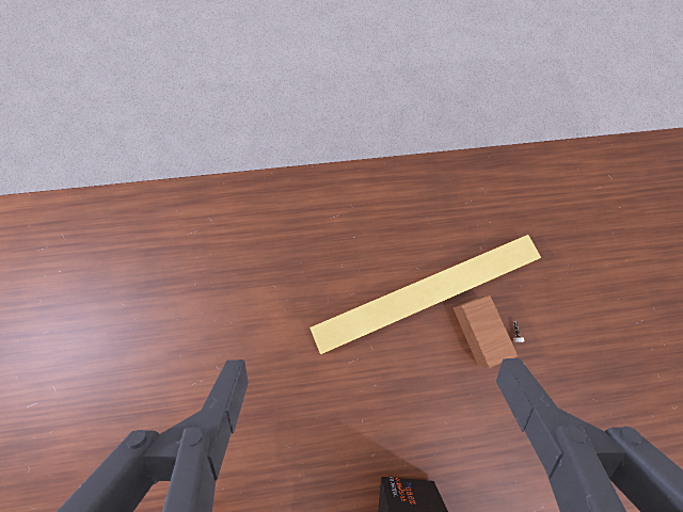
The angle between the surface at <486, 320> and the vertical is 90°.
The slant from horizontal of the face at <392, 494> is 79°.
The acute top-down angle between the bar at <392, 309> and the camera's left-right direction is 23°.
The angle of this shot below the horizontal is 77°.
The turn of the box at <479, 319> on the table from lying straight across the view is 70°.
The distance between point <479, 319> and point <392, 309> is 0.086 m.
